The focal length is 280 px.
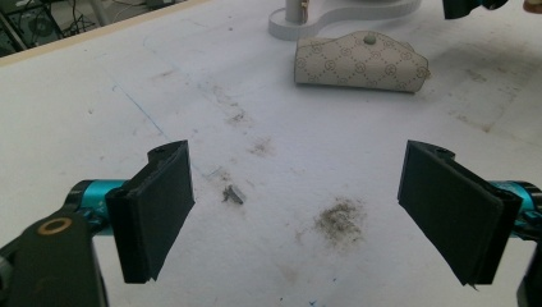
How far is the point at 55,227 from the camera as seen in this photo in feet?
0.205

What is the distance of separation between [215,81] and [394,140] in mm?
166

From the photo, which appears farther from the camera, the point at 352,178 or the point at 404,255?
the point at 352,178

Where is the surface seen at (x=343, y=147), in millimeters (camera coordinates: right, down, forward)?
(53, -4, 204)

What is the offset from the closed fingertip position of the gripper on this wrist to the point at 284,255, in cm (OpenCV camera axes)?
(-0.2, 4.8, 3.8)

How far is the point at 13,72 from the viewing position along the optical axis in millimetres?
279

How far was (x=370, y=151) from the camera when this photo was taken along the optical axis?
0.201 meters

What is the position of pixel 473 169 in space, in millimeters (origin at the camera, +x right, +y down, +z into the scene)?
(139, 11, 189)

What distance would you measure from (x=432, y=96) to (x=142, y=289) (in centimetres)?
26.1

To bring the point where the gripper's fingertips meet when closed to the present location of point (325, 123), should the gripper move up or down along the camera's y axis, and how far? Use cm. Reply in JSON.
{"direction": "up", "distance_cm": 3.2}

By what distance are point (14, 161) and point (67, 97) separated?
75mm

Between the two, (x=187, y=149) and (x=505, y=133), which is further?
(x=505, y=133)

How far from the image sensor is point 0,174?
0.628 ft

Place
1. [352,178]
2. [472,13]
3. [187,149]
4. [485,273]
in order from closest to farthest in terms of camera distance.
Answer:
[485,273] → [187,149] → [352,178] → [472,13]

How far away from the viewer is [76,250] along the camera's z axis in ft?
0.180

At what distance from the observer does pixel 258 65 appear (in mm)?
280

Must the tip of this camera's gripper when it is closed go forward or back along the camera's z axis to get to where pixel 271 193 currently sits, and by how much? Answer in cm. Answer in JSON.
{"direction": "forward", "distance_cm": 6.5}

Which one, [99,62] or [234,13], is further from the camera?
[234,13]

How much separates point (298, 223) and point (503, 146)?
16.6cm

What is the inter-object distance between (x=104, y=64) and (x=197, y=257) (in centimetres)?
24.1

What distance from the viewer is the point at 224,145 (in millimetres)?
207

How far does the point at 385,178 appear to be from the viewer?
185mm

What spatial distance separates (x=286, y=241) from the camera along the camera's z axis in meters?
0.157

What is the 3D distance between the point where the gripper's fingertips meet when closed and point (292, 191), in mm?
68

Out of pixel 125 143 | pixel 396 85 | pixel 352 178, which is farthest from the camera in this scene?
pixel 396 85

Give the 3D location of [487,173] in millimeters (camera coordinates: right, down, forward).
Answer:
(147, 13, 187)

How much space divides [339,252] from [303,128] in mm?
99
